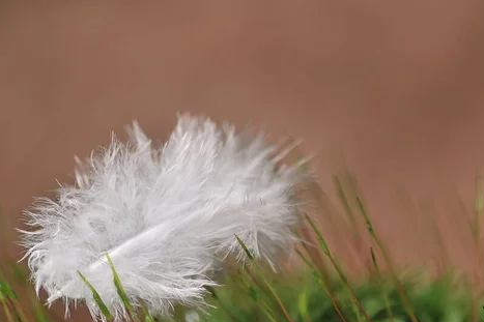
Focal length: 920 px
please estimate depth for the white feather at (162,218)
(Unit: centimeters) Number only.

11.5

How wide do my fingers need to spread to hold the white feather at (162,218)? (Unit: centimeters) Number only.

2.3

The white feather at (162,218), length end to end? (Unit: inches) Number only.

1.4

